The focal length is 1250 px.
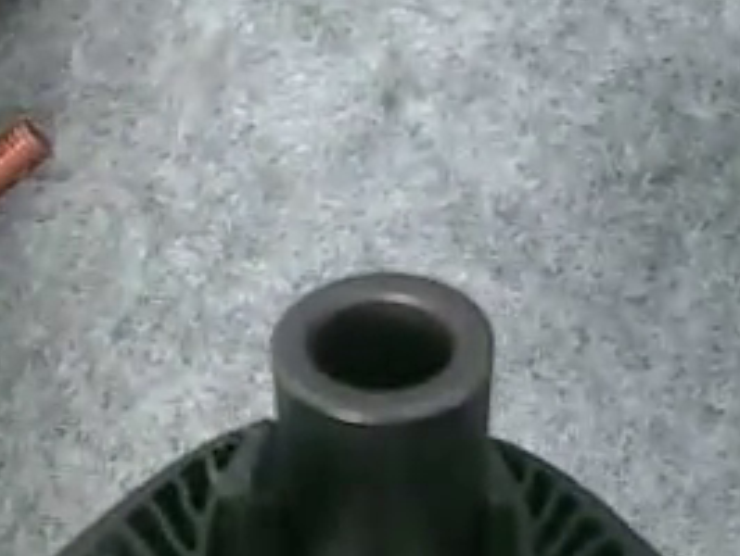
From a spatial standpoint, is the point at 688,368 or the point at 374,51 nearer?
the point at 688,368

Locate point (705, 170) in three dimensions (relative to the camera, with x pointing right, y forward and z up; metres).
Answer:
(0.058, 0.213, 0.018)

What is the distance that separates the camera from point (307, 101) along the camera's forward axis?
244 millimetres

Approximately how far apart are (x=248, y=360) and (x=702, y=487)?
87 mm

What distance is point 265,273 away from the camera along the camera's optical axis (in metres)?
0.240

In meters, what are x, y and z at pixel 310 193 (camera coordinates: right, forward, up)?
(-0.011, 0.240, 0.016)

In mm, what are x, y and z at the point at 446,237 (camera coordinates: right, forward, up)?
(14, 228, 7)

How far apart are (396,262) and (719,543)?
0.075 meters

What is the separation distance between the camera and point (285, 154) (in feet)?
0.800

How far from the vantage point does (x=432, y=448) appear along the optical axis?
0.355ft

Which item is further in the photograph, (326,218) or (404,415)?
(326,218)

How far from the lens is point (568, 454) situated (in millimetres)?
211

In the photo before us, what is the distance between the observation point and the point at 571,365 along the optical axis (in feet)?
0.703

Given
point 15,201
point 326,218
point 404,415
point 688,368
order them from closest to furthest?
point 404,415
point 688,368
point 326,218
point 15,201

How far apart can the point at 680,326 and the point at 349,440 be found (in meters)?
0.116

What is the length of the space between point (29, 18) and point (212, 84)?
0.049m

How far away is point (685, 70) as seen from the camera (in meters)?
0.218

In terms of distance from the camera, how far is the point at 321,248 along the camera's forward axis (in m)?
0.237

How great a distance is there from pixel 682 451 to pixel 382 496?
107 mm

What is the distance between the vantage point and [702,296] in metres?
0.209

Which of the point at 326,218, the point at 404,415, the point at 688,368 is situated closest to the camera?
the point at 404,415

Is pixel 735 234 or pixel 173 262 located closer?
pixel 735 234

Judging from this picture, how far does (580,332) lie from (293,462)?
0.110 meters
